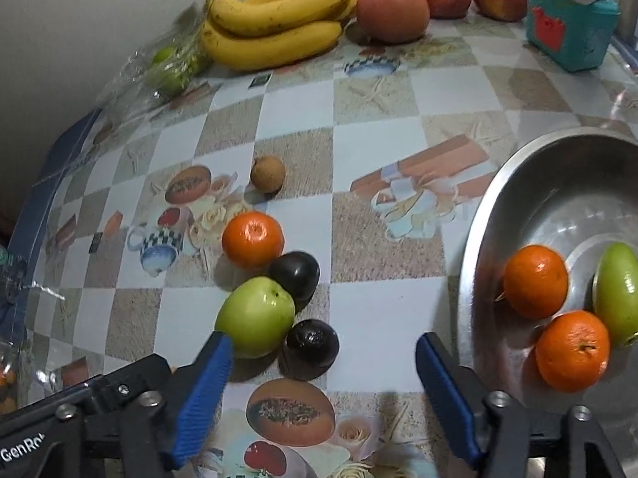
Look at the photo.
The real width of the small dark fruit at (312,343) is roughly 1.1 in.
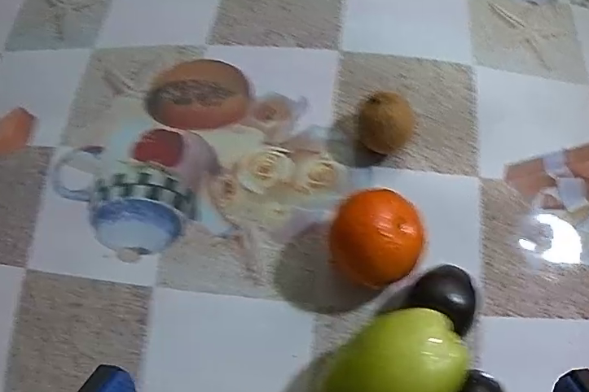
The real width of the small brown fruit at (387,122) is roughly 0.9 in.
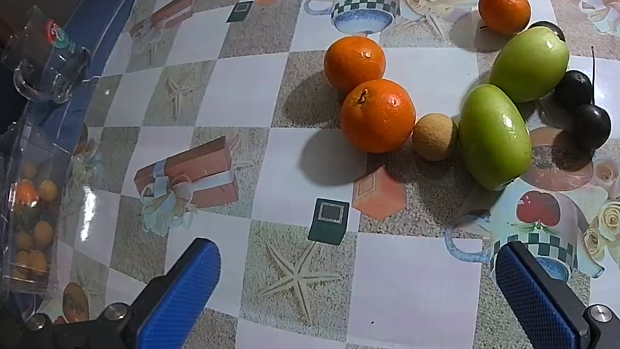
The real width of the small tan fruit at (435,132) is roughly 0.9 in.
